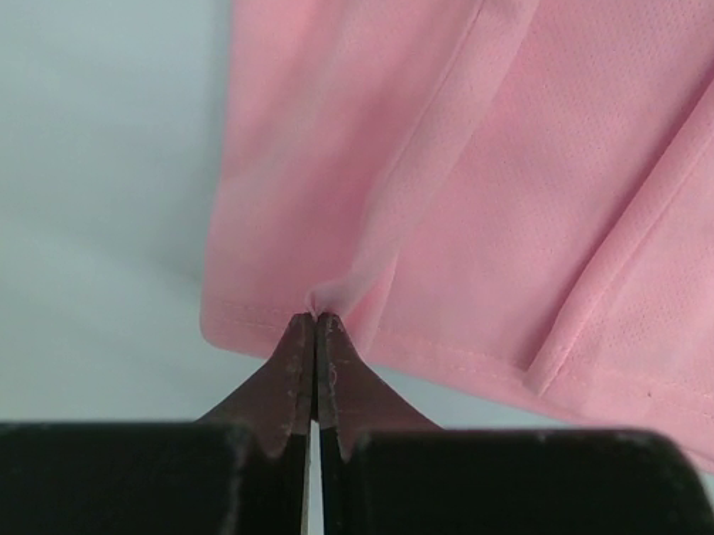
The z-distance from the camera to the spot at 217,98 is 179 mm.
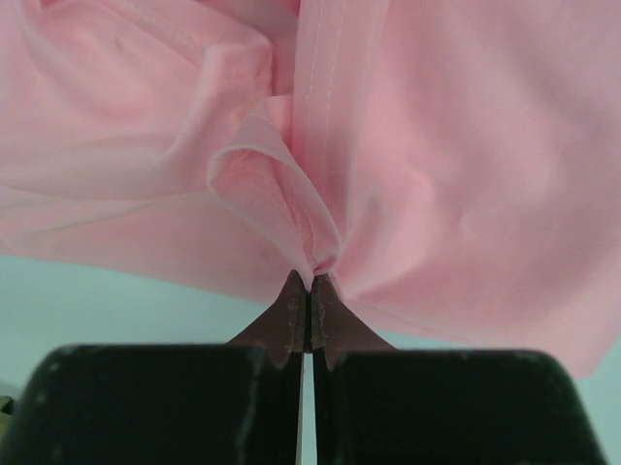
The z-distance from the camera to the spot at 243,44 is 165 mm.
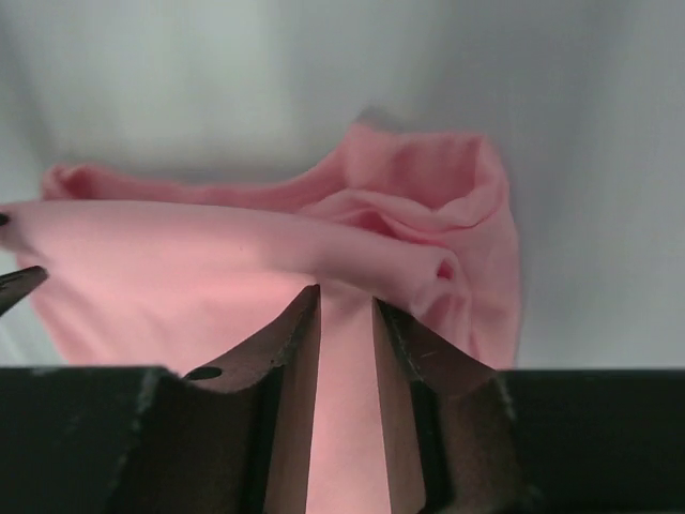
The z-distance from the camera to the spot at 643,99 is 102 mm.
